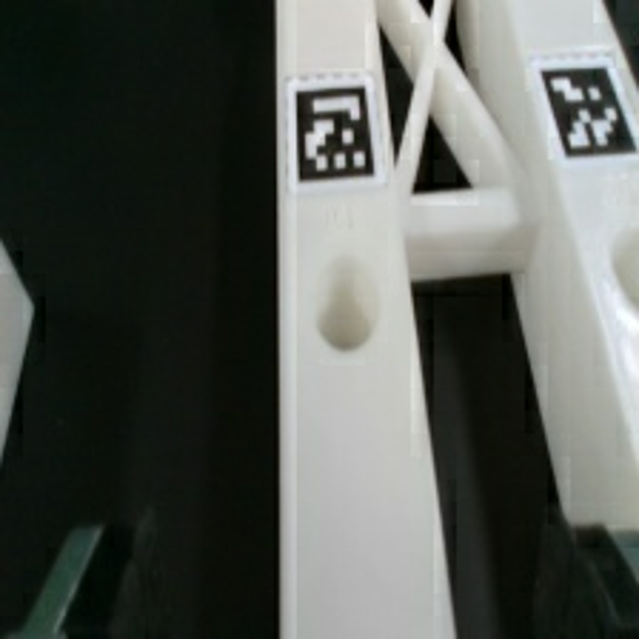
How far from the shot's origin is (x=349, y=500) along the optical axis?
0.087 metres

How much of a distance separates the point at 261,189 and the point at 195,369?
0.141ft

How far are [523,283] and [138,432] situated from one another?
0.364 feet

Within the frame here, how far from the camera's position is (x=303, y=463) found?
8.9cm

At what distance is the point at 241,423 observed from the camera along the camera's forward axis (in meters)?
0.123

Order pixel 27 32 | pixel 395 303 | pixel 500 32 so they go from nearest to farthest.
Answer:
pixel 395 303, pixel 500 32, pixel 27 32

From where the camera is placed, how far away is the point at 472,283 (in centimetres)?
13.9

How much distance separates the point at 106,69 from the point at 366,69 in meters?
0.105

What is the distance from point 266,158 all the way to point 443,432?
80 mm

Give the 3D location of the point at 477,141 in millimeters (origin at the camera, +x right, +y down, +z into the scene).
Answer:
(46, -29, 136)

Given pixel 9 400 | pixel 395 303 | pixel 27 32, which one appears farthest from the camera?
pixel 27 32

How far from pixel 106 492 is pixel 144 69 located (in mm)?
97

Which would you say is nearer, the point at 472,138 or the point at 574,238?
the point at 574,238

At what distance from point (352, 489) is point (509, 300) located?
0.074 metres

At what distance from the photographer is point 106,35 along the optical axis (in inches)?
7.06

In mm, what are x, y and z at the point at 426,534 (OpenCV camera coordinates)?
(19, 23, 84)

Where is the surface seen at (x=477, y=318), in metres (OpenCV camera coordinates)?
(0.046, 0.001, 0.135)

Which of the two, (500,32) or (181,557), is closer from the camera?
(181,557)

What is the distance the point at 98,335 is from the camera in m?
0.133

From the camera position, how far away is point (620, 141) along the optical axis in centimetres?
12.1

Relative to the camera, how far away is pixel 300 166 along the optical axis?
0.382ft

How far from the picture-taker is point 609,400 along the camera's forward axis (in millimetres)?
99
